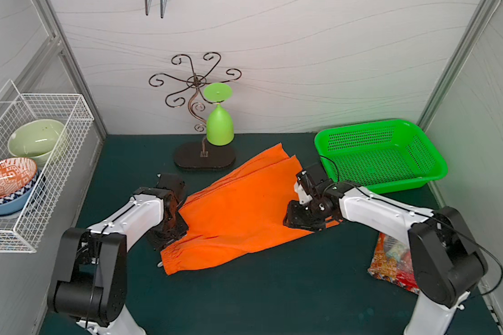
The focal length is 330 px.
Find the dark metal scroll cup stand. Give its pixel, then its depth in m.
(204, 155), 1.150 m
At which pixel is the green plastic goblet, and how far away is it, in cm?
(220, 131), 94.0 cm
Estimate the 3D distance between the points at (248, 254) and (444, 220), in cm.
53.1
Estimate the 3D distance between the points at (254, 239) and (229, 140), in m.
0.295
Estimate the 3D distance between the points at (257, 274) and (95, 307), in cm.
51.8
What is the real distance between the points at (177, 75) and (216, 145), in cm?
22.6
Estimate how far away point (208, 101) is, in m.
0.855
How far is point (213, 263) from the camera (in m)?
0.903
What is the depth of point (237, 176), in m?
1.083
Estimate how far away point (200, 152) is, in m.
1.151
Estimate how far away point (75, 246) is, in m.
0.482
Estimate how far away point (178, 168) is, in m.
1.135
